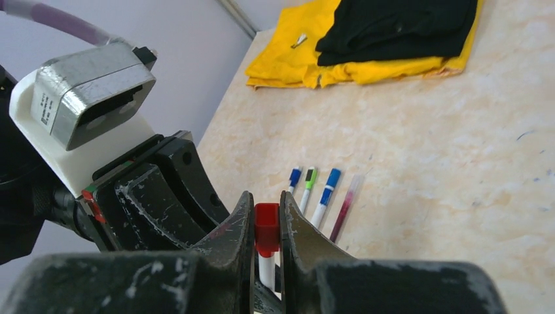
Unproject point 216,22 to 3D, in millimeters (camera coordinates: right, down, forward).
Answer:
(-182, -408, 843)

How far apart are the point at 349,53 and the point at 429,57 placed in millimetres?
144

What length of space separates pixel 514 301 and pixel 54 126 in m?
0.398

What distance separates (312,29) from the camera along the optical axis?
67.2 cm

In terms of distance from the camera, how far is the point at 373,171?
1.419ft

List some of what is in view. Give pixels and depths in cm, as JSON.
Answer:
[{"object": "tiny rigid red cap", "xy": [267, 221], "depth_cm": 12.3}]

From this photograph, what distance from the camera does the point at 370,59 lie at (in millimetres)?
500

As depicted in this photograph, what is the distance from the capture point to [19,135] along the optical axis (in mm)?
161

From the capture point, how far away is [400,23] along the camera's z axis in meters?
0.491

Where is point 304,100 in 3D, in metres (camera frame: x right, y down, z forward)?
(0.058, -0.125, 0.606)

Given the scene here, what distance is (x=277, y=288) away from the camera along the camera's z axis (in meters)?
0.181

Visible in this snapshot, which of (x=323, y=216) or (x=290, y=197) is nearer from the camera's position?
(x=290, y=197)

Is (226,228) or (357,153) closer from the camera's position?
(226,228)

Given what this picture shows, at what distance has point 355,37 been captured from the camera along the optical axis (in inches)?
20.78

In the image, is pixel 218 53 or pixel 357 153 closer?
pixel 357 153

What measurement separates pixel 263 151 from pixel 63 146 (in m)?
0.480

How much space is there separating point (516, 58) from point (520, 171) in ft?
0.557

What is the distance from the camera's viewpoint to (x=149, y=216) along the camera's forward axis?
14.7 centimetres
